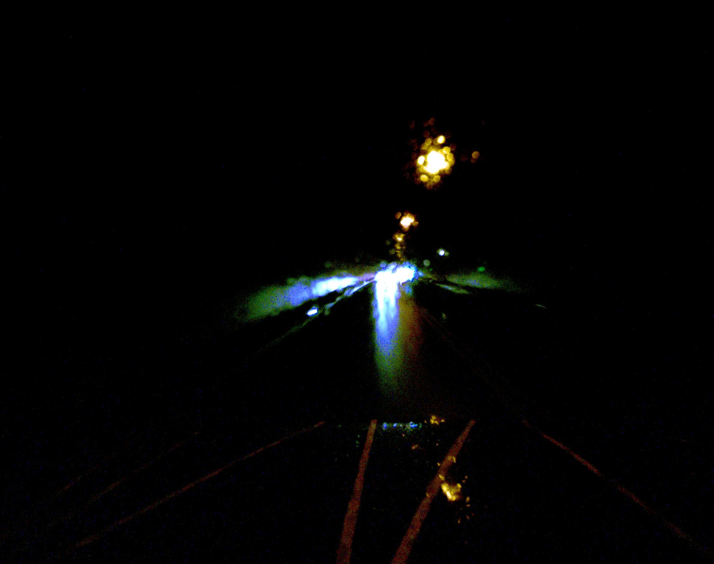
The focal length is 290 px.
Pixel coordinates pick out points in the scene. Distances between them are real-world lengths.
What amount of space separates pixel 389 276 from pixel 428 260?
9.16m

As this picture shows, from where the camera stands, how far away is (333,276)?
21840mm

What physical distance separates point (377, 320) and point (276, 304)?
11.5 feet

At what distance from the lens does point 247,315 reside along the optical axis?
797 cm

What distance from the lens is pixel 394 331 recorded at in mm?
8021

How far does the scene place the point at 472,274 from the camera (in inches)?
838

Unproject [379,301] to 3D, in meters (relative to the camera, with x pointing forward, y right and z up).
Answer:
(15.78, 1.24, -1.04)

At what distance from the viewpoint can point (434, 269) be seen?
40922mm

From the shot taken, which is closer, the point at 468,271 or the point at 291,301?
the point at 291,301

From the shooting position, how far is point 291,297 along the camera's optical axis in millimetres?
11840

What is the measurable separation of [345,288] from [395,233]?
694 centimetres

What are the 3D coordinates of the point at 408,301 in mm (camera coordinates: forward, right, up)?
(15362, 2705, -1023)

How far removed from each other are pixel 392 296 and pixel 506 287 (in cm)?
660

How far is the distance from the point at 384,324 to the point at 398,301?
21.1ft

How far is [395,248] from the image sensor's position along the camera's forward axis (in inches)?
1782

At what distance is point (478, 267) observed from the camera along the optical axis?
20.0 meters

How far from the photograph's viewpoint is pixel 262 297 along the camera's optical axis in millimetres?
9273

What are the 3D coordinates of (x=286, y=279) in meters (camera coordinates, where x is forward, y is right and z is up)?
(11.72, -2.77, 0.11)

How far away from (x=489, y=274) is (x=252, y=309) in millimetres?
14710
